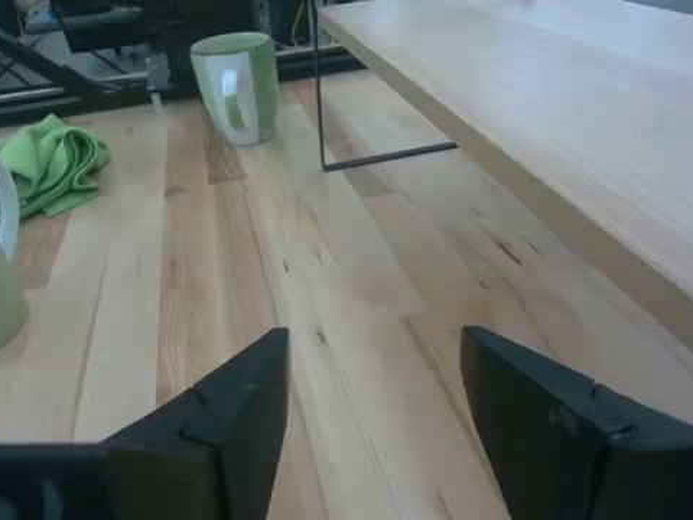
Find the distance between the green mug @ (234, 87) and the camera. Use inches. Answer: 18.2 inches
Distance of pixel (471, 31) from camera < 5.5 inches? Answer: nope
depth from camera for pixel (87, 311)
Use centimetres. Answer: 32.9 centimetres
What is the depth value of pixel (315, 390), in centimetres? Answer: 26.9 centimetres
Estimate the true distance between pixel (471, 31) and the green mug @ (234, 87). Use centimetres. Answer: 25.7 centimetres
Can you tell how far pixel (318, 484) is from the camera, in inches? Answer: 9.0 inches
